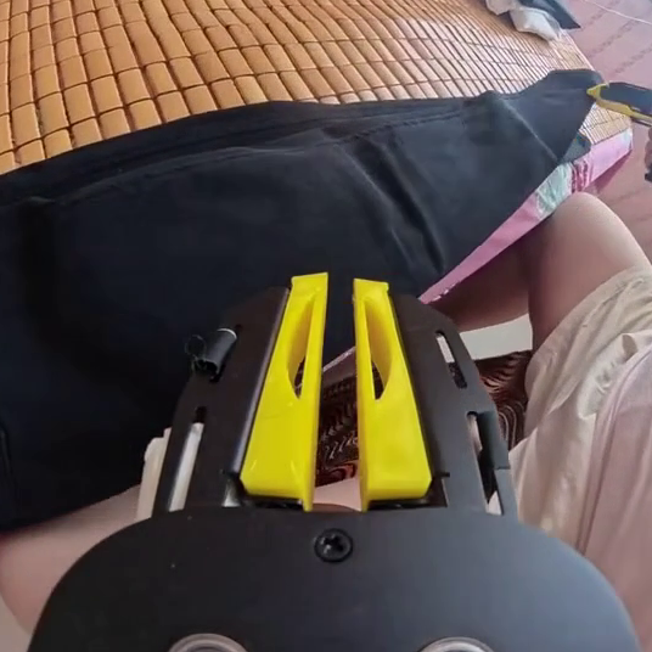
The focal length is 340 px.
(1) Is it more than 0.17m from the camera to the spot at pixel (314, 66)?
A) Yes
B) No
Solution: A
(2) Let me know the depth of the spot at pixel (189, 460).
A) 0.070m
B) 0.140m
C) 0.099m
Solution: A
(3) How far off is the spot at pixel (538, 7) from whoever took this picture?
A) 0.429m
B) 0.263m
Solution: A
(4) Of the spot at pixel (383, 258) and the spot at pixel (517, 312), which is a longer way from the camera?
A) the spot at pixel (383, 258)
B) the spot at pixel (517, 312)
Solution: B
